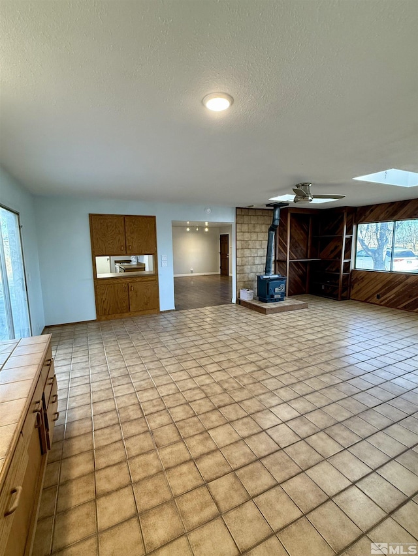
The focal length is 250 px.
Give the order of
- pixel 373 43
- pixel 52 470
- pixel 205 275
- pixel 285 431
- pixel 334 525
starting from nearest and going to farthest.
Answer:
pixel 373 43 < pixel 334 525 < pixel 52 470 < pixel 285 431 < pixel 205 275

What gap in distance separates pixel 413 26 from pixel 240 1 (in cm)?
74

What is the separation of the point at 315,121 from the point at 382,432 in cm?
254

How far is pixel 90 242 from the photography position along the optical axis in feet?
16.2

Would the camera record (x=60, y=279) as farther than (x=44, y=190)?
Yes

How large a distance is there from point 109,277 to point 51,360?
3296 mm

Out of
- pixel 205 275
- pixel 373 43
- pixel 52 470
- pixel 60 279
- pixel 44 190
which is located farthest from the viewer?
pixel 205 275

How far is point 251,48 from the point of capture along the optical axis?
113 cm

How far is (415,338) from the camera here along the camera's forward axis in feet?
13.2

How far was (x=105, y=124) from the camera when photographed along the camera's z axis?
6.04 feet

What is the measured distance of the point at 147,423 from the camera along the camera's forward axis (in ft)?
7.09

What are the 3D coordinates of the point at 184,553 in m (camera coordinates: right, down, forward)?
(-0.12, 1.38, 1.24)

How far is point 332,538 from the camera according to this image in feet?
4.27

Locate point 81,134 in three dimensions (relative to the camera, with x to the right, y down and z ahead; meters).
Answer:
(-1.04, -1.17, 2.01)

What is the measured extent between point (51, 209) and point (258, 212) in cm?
475

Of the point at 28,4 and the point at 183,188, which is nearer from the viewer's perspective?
the point at 28,4

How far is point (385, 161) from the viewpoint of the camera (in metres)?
2.75

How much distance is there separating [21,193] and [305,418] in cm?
461

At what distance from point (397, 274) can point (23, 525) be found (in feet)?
23.4

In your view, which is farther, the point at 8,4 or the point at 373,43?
the point at 373,43

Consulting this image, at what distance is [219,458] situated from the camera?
1796 millimetres

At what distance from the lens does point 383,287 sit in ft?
20.0

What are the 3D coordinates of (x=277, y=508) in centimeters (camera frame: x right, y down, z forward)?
(41, 136, 145)
